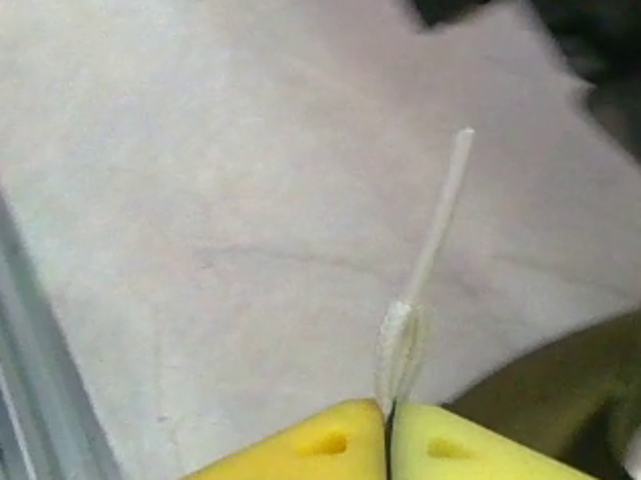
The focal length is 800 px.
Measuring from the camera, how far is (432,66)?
0.364 meters

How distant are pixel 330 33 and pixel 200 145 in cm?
8.6

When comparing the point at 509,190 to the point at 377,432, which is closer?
the point at 377,432

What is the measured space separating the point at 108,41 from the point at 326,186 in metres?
0.182

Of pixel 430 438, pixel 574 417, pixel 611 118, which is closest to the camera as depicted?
pixel 430 438

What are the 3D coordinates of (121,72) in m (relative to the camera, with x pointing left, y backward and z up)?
(0.109, -0.438, 0.092)

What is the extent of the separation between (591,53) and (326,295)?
19.8 centimetres

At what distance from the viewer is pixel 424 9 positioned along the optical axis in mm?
131

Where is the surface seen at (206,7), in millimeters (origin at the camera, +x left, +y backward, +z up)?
(63, -438, 130)

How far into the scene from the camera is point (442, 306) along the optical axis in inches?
12.24

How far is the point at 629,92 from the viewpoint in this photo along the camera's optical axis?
139mm

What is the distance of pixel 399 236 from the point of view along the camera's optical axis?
1.085 ft

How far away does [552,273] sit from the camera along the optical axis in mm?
300

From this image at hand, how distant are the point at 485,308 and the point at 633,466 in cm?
10.5

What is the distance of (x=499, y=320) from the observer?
300 millimetres

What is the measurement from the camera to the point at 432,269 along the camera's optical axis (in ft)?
1.044

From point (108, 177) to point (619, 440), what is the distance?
277 millimetres

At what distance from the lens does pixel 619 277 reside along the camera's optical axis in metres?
0.290

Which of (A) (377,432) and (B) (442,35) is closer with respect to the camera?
(A) (377,432)

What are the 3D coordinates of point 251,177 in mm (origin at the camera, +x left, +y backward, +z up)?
(32, -372, 29)

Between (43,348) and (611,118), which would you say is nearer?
(611,118)

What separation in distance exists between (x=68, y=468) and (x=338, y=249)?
139 mm

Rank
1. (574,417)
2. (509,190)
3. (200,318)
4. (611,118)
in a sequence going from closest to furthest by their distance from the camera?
1. (611,118)
2. (574,417)
3. (509,190)
4. (200,318)
